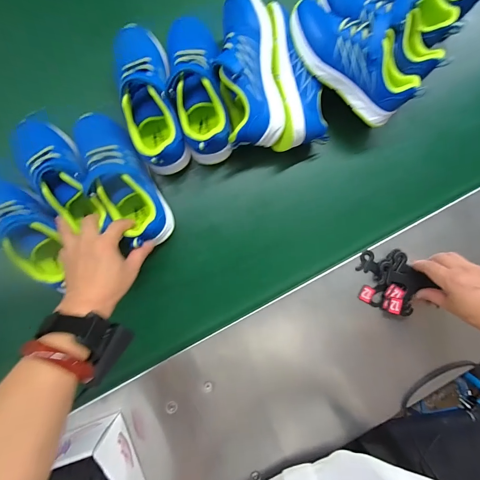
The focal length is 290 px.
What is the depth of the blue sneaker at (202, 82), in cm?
41.5
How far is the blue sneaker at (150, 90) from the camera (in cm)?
41.0
